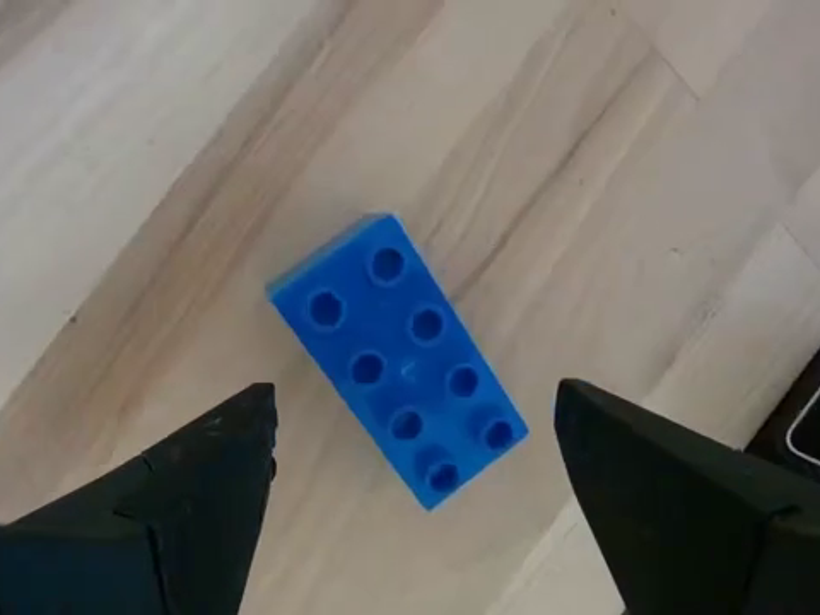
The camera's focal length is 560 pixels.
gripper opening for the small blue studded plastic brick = 3.1 cm
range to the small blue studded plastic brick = 11.9 cm
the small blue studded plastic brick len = 6.5 cm
